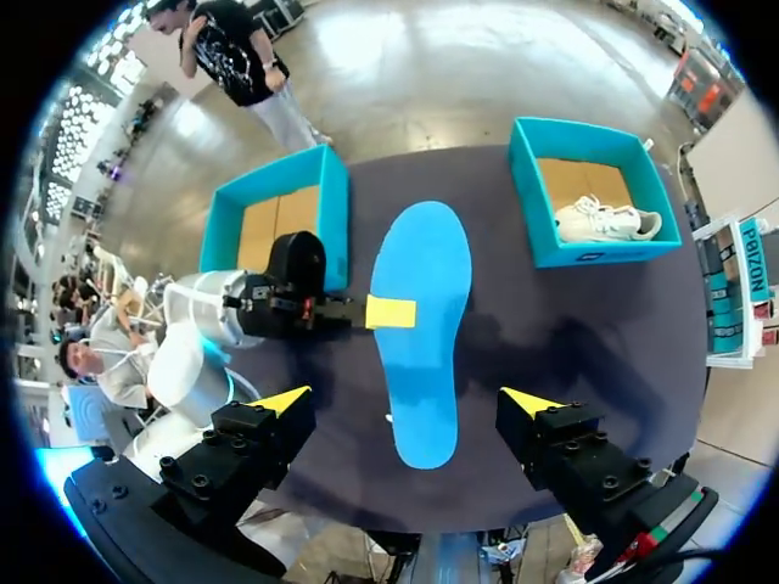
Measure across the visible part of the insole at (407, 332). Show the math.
True size ≈ 7.0 cm
Opposite edges: (373, 330), (455, 337)
Size in the image = sqrt((455 - 373)^2 + (337 - 330)^2) = 82 px
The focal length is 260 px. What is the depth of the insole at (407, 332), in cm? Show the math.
Distance = focal length * true size / size in the image = 260 * 7.0 / 82 = 22.2 cm
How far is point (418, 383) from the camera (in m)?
0.212
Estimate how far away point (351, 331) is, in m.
0.544
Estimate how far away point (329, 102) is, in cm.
168.3
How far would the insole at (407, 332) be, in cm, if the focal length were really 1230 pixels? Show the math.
Distance = focal length * true size / size in the image = 1230 * 7.0 / 82 = 105.0 cm
